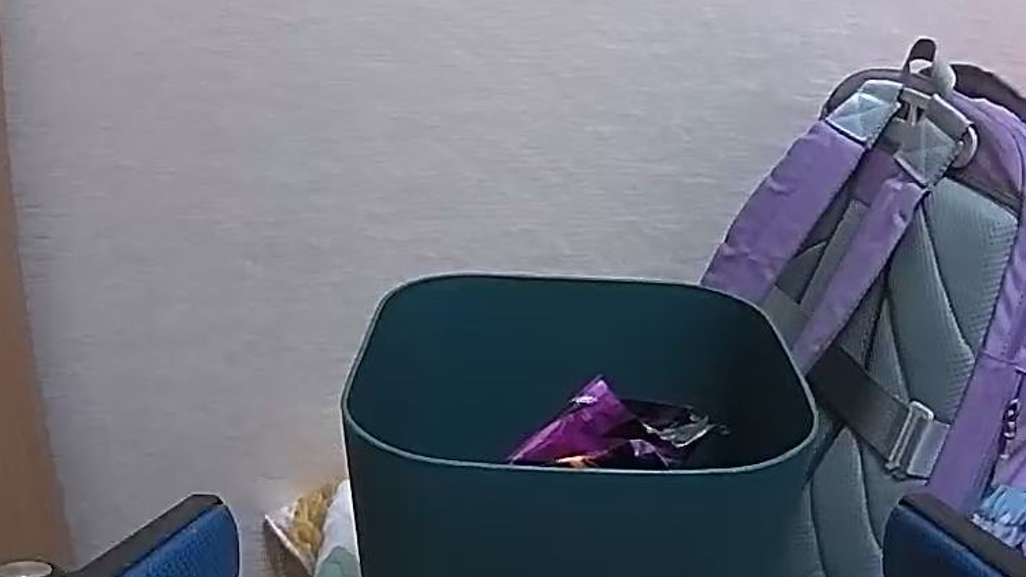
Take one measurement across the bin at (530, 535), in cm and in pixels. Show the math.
True size ≈ 19.4 cm
Edge pixels: (358, 531), (782, 543)
Size in the image = √((782 − 358)² + (543 − 531)²) = 424 px
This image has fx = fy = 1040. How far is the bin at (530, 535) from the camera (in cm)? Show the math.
Depth = focal length × true size / size in the image = 1040 × 19.4 / 424 = 47.6 cm
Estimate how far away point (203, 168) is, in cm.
83.1
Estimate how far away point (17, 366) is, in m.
0.775
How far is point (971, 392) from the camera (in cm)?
59.8
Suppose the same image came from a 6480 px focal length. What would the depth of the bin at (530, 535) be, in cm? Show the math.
Depth = focal length × true size / size in the image = 6480 × 19.4 / 424 = 296.5 cm
